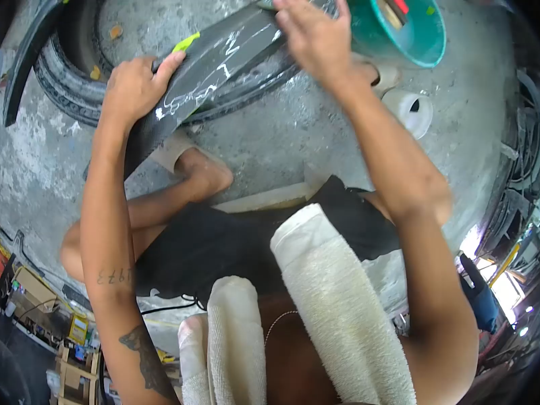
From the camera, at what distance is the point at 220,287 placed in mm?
235

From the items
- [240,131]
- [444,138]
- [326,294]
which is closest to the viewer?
[326,294]

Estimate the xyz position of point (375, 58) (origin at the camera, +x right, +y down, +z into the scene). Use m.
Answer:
(0.285, -0.375, 0.395)

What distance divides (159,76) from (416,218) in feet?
1.272

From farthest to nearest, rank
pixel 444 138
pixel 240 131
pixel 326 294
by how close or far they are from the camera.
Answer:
pixel 444 138
pixel 240 131
pixel 326 294

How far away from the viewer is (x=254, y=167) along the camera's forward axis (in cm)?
64.3

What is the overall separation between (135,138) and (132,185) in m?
0.407

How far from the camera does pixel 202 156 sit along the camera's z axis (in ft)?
1.678

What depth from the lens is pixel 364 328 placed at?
0.499 feet

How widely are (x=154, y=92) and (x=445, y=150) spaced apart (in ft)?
4.099

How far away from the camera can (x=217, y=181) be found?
52.0 cm

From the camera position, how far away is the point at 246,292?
0.231 meters

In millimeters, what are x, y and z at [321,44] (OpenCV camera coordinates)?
(69, -197, 199)

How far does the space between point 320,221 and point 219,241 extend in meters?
0.198

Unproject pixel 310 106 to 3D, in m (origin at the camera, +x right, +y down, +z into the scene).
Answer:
(0.126, -0.289, 0.572)

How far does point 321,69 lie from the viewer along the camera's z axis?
23.1cm

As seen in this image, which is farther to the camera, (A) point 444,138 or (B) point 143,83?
(A) point 444,138

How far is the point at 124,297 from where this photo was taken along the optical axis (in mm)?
194

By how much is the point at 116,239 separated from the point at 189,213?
213mm

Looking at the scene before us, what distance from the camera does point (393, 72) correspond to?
45.0 centimetres

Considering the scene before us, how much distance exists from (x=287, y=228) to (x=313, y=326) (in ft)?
0.432

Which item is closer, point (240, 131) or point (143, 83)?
point (143, 83)
